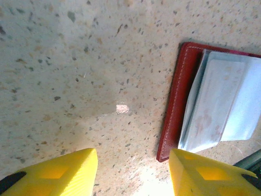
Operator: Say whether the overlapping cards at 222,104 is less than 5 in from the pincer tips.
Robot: yes
